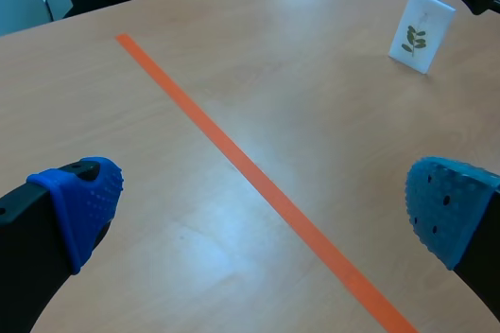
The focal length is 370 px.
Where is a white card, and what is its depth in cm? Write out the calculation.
Position in the image: (427, 17)
Endpoints: (400, 23), (440, 41)
Size in the image = sqrt((440 - 400)^2 + (41 - 23)^2) = 44 px
Actual size ≈ 5.8 cm
Distance = focal length * actual size / size in the image = 370 * 5.8 / 44 = 48.8 cm
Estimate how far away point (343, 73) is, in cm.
50.2
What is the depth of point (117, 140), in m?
0.408
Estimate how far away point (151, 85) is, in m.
0.470
